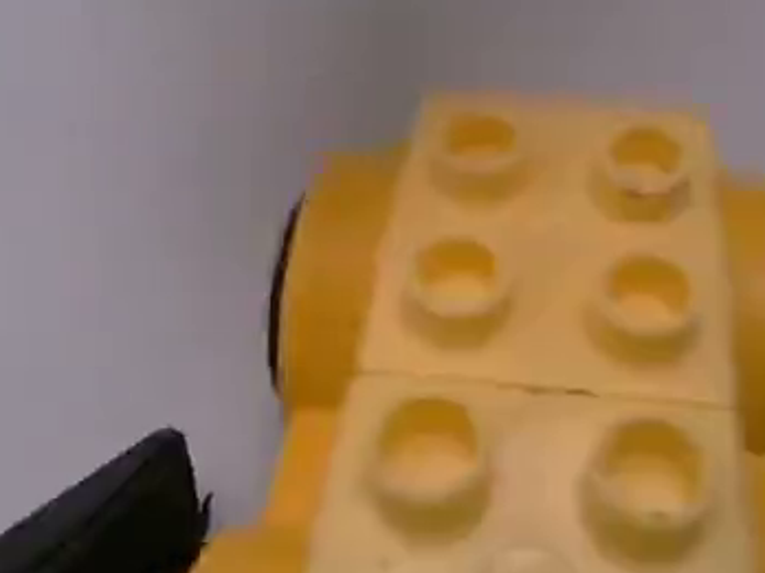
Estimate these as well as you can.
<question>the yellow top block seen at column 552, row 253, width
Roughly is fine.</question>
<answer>3 cm</answer>
